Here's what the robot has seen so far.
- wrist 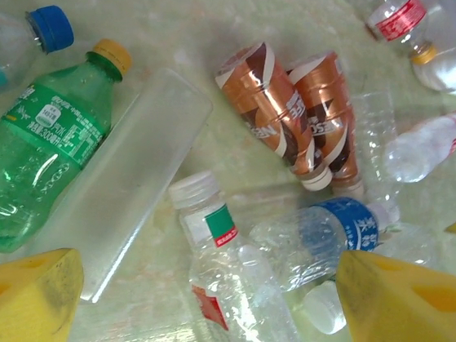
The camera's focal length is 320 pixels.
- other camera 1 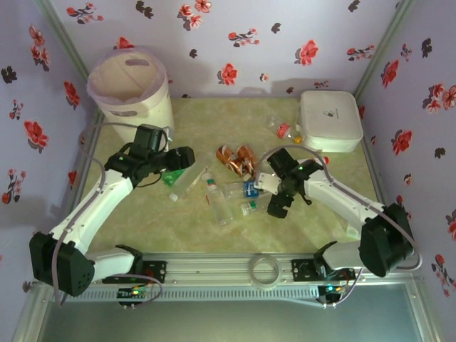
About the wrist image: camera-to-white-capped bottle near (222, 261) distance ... 25 cm
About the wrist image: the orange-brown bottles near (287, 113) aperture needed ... 5 cm
